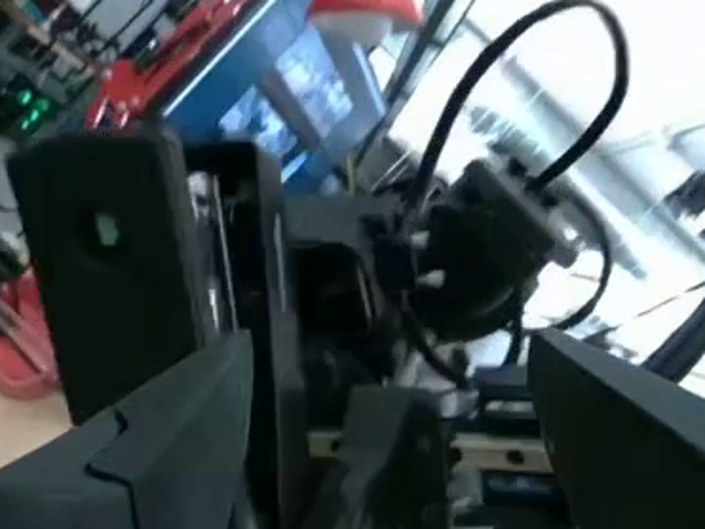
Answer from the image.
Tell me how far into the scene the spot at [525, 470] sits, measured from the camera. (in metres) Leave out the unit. 0.215
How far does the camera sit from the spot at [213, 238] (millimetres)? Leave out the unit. 166
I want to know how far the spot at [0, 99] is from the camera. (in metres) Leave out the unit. 4.435
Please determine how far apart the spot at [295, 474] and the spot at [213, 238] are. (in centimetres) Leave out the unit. 6.9
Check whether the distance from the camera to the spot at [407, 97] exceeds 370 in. no
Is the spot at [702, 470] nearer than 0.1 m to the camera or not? yes
